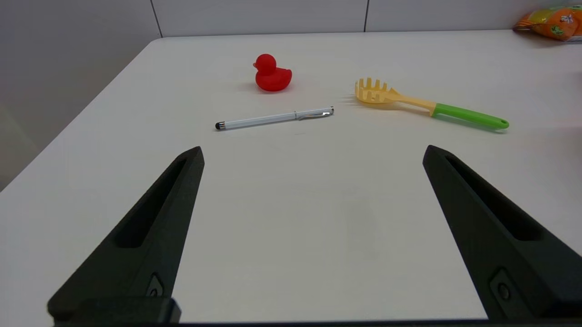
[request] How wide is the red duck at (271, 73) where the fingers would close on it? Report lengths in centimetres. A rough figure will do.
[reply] 4 centimetres
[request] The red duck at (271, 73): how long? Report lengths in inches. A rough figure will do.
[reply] 2 inches
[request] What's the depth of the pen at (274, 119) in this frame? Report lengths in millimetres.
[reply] 342 millimetres
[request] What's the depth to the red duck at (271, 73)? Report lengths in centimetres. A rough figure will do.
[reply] 39 centimetres
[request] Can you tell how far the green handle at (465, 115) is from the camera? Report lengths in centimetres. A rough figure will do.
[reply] 33 centimetres
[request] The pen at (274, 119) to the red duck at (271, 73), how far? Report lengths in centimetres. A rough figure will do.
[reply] 8 centimetres
